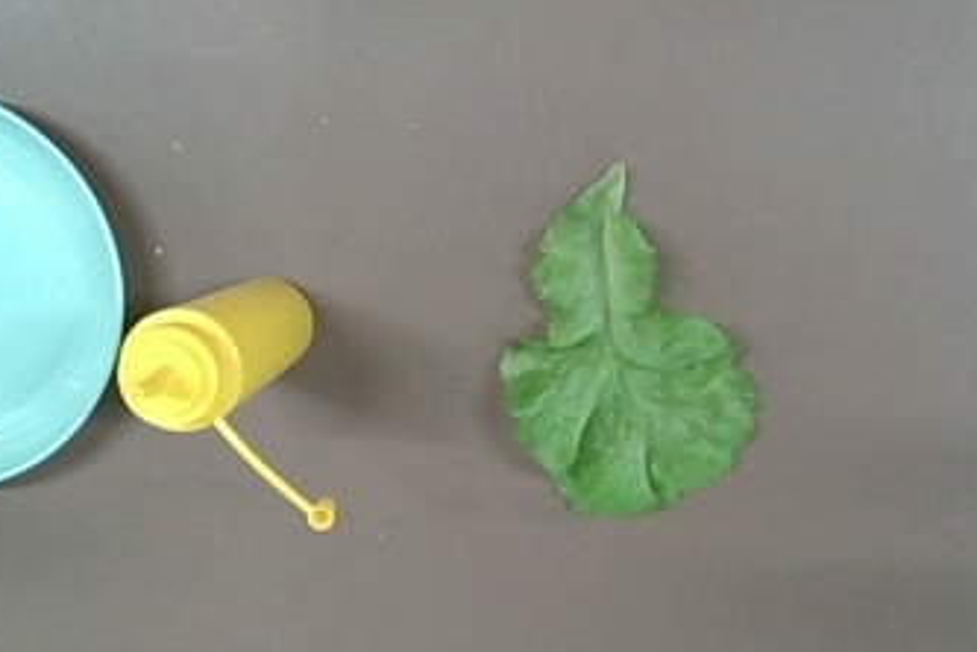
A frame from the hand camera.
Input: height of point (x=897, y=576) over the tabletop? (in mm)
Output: 0 mm
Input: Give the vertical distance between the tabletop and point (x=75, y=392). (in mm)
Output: 19 mm
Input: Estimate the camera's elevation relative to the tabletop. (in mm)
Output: 559 mm
